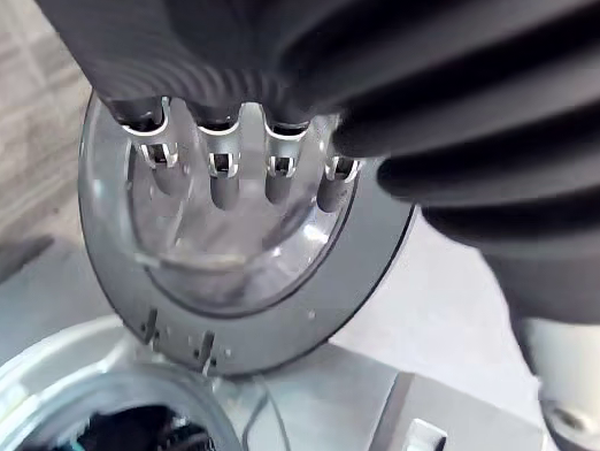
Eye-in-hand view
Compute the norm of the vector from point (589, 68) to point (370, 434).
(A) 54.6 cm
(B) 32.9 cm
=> B
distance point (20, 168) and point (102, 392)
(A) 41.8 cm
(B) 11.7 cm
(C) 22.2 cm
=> A
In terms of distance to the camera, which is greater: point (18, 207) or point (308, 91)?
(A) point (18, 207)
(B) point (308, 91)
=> A
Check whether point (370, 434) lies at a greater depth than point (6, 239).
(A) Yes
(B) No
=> B
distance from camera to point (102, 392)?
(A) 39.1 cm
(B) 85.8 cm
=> A
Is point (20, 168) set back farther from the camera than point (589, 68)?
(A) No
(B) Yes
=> B
